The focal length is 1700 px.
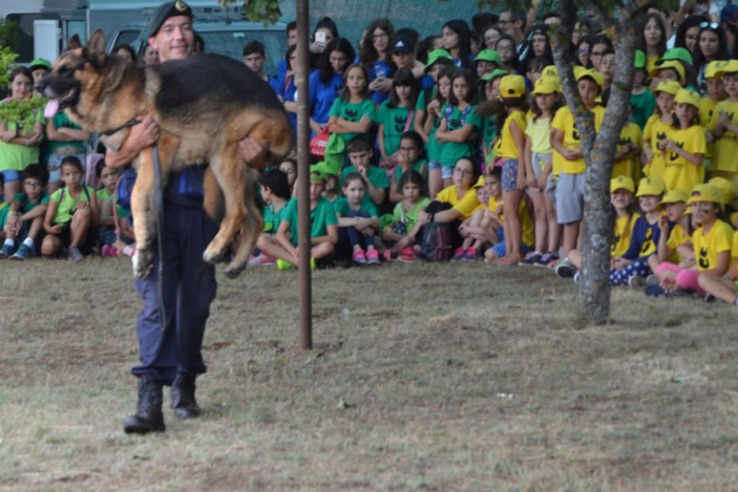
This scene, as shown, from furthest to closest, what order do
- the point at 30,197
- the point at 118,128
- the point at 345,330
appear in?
the point at 30,197 → the point at 345,330 → the point at 118,128

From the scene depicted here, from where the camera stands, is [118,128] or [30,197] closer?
[118,128]

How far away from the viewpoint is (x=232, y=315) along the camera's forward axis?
12.0m

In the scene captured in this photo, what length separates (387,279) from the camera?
13720mm

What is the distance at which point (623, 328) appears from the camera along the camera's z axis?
426 inches

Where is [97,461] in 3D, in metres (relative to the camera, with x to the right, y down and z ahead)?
(-1.17, 0.93, 7.40)

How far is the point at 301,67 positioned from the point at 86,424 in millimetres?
2643

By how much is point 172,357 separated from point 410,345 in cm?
276

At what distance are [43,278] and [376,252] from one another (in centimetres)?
285

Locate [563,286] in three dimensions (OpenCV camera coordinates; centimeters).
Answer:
(148, 31, 1293)

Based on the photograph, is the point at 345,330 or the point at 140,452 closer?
the point at 140,452

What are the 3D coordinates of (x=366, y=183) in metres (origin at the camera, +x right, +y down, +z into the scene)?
(-0.02, -0.56, 15.17)

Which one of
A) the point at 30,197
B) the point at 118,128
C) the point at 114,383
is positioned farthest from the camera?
the point at 30,197

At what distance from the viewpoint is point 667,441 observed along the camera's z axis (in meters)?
7.68

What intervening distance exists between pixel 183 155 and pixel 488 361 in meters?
2.99

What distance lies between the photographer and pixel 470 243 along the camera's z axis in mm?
14877

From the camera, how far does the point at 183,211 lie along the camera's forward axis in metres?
7.69

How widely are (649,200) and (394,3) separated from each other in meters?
6.20

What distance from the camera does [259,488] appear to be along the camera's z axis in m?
6.91

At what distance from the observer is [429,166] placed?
15269 millimetres

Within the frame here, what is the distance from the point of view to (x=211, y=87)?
24.6 feet

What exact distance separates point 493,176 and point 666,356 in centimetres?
500

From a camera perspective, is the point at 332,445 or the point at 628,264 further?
the point at 628,264
